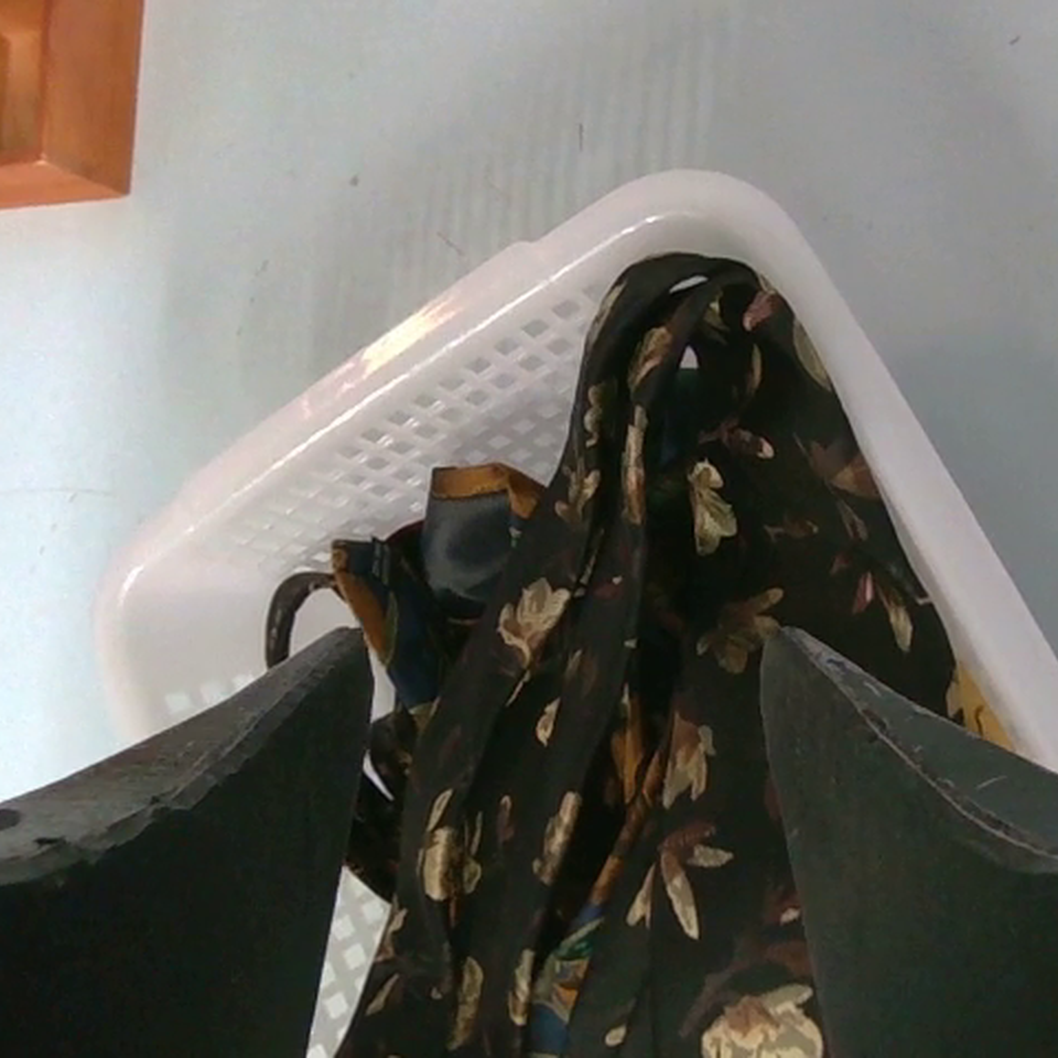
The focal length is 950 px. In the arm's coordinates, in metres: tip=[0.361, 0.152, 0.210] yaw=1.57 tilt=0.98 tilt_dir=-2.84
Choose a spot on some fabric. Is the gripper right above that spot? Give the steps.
Fabric: at (594, 935)
Going straight down, the gripper lands at: (801, 598)
Error right in the picture ≈ -0.035 m
Error up in the picture ≈ -0.084 m
Picture right, in the arm's axes = (cos(yaw), sin(yaw)) = (cos(1.57), sin(1.57)) = (0.001, 1.000)
Picture up, in the arm's axes = (-sin(yaw), cos(yaw)) = (-1.000, 0.001)
Move = error right * picture right + error up * picture up = -0.035 * (0.001, 1.000) + (-0.084) * (-1.000, 0.001) = (0.084, -0.035) m
Target = tip + move = (0.361, 0.152) + (0.084, -0.035) = (0.445, 0.117) m
Length of the move = sqrt(0.084^2 + (-0.035)^2) = 0.091 m
Lined up (within 0.02 m)? 0.091 >= 0.02, so no
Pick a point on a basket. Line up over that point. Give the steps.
Basket: at (450, 395)
Going straight down, the gripper lands at: (801, 598)
Error right in the picture ≈ -0.087 m
Error up in the picture ≈ 0.064 m
Picture right, in the arm's axes = (cos(yaw), sin(yaw)) = (cos(1.57), sin(1.57)) = (0.001, 1.000)
Picture up, in the arm's axes = (-sin(yaw), cos(yaw)) = (-1.000, 0.001)
Move = error right * picture right + error up * picture up = -0.087 * (0.001, 1.000) + 0.064 * (-1.000, 0.001) = (-0.064, -0.087) m
Target = tip + move = (0.361, 0.152) + (-0.064, -0.087) = (0.297, 0.065) m
Length of the move = sqrt((-0.064)^2 + (-0.087)^2) = 0.108 m
Lined up already (within 0.02 m)? 0.108 >= 0.02, so no
